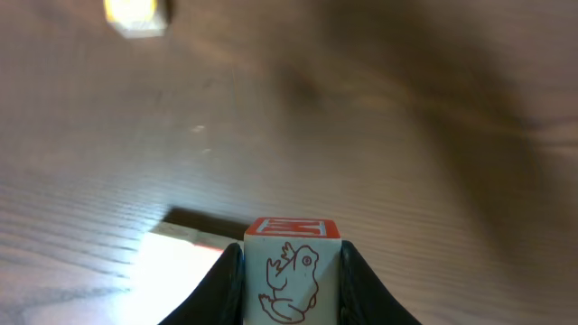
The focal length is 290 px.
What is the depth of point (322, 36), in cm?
25.2
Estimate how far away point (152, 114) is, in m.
0.234
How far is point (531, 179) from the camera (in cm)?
28.3
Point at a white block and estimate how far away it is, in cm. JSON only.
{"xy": [292, 245], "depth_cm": 8.2}
